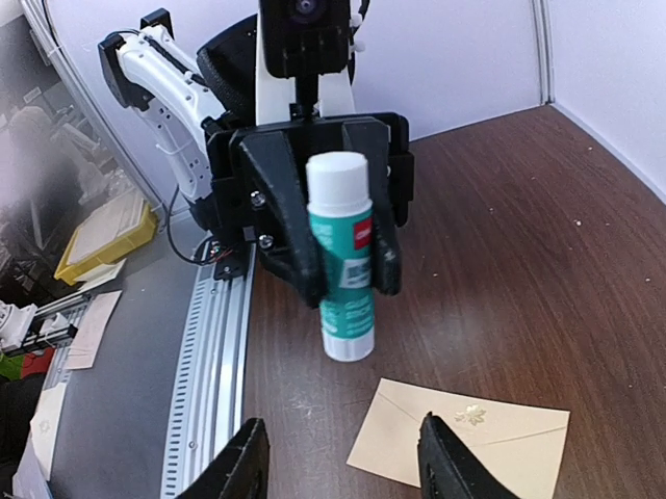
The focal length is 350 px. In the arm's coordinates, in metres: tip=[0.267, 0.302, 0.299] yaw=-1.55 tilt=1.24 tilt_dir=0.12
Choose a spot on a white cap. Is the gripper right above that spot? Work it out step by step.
White cap: pixel (336, 174)
Going straight down, the gripper lands: below the picture
Offset right in the picture ≈ 0.014 m
Offset up in the picture ≈ 0.055 m
Picture right, in the arm's axes = (cos(yaw), sin(yaw)) = (cos(-1.55), sin(-1.55)) = (0.021, -1.000)
Picture up, in the arm's axes = (-sin(yaw), cos(yaw)) = (1.000, 0.021)
Move = offset right * picture right + offset up * picture up = 0.014 * (0.021, -1.000) + 0.055 * (1.000, 0.021) = (0.055, -0.013) m
Goal = tip + move = (0.267, 0.302) + (0.055, -0.013) = (0.322, 0.289) m
Length of the move = sqrt(0.055^2 + (-0.013)^2) = 0.057 m
Lined up (within 0.02 m)? 0.057 >= 0.02, so no
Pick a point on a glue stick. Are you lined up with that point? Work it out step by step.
Glue stick: pixel (340, 205)
Going straight down, the gripper lands: below the picture
Offset right in the picture ≈ 0.012 m
Offset up in the picture ≈ 0.052 m
Picture right, in the arm's axes = (cos(yaw), sin(yaw)) = (cos(-1.55), sin(-1.55)) = (0.021, -1.000)
Picture up, in the arm's axes = (-sin(yaw), cos(yaw)) = (1.000, 0.021)
Move = offset right * picture right + offset up * picture up = 0.012 * (0.021, -1.000) + 0.052 * (1.000, 0.021) = (0.052, -0.011) m
Goal = tip + move = (0.267, 0.302) + (0.052, -0.011) = (0.319, 0.291) m
Length of the move = sqrt(0.052^2 + (-0.011)^2) = 0.053 m
Lined up (within 0.02 m)? 0.053 >= 0.02, so no
